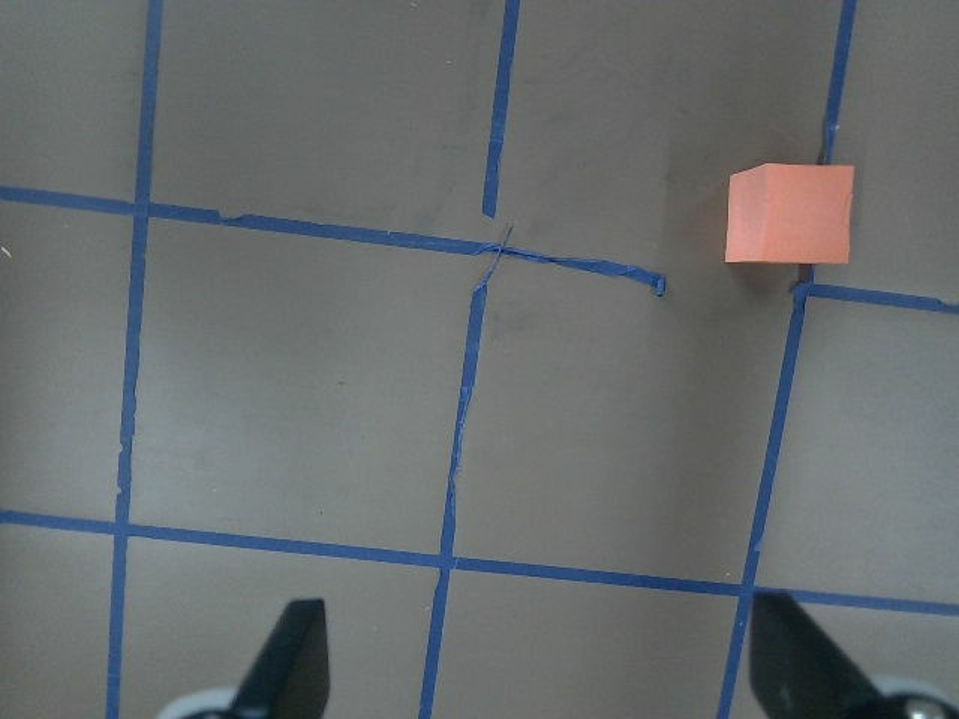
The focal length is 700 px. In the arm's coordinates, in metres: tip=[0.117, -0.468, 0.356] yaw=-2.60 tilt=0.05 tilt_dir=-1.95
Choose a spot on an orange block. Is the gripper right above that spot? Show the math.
Orange block: at (790, 210)
Spot straight below the gripper: (482, 407)
Error right in the picture ≈ 0.198 m
Error up in the picture ≈ 0.131 m
Picture right, in the arm's axes = (cos(yaw), sin(yaw)) = (cos(-2.60), sin(-2.60)) = (-0.857, -0.516)
Picture up, in the arm's axes = (-sin(yaw), cos(yaw)) = (0.516, -0.857)
Move = error right × picture right + error up × picture up = 0.198 × (-0.857, -0.516) + 0.131 × (0.516, -0.857) = (-0.102, -0.214) m
Goal = tip + move = (0.117, -0.468) + (-0.102, -0.214) = (0.015, -0.682) m
Length of the move = √((-0.102)² + (-0.214)²) = 0.237 m
Lined up (within 0.02 m)? 0.237 ≥ 0.02, so no
